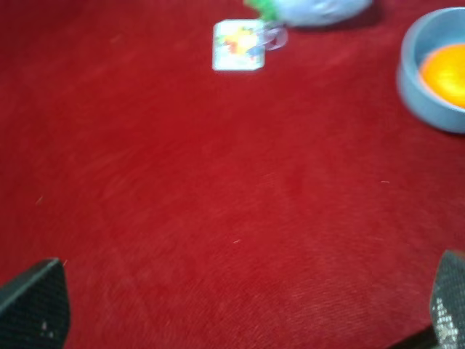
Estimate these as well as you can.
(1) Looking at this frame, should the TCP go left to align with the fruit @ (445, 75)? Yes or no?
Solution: No.
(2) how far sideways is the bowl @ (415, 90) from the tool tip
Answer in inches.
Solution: 6 in to the right.
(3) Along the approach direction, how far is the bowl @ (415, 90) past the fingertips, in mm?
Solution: About 307 mm.
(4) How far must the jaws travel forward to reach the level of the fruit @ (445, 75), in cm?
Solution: About 30 cm.
